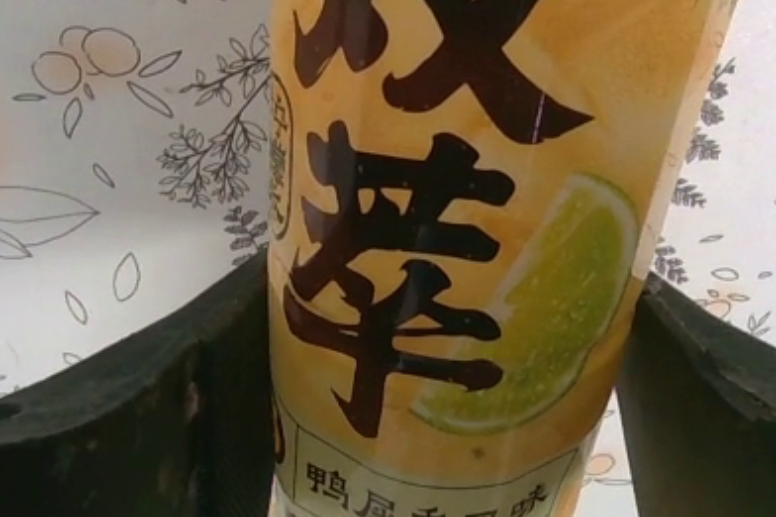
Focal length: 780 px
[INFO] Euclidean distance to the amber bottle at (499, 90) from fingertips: 2.9 inches.
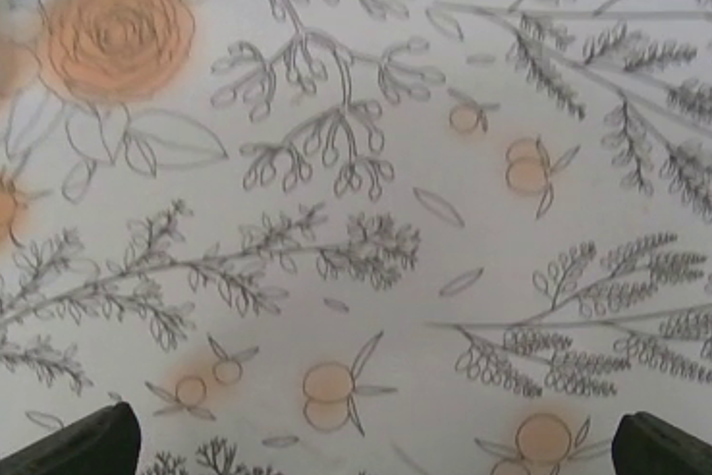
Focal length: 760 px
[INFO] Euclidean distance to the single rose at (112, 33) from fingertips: 4.8 inches.
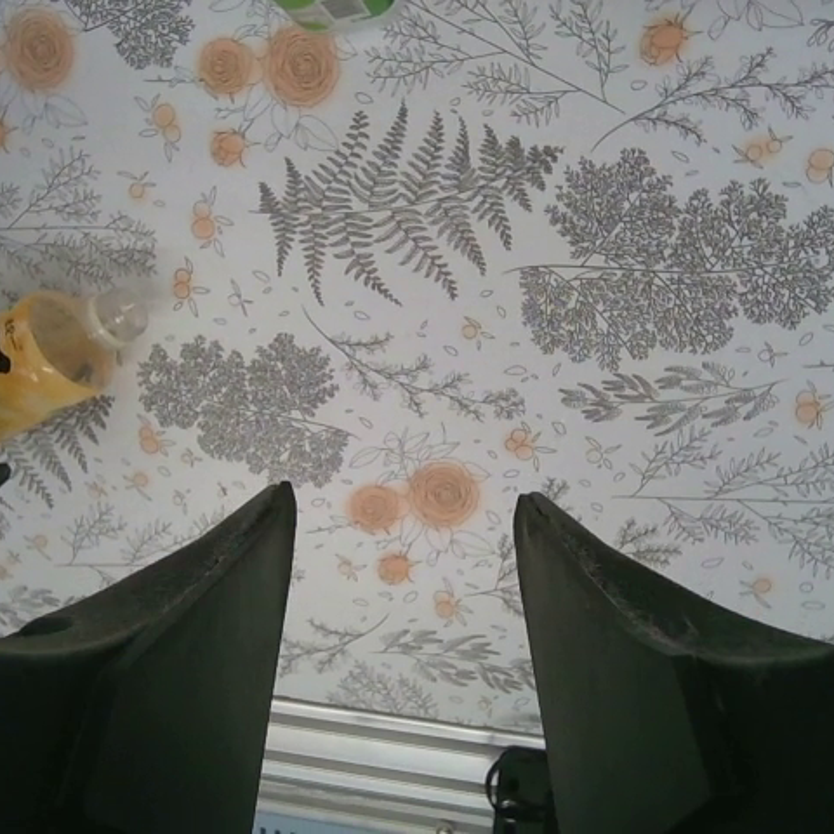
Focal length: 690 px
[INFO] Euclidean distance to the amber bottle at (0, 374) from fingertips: 11.4 inches.
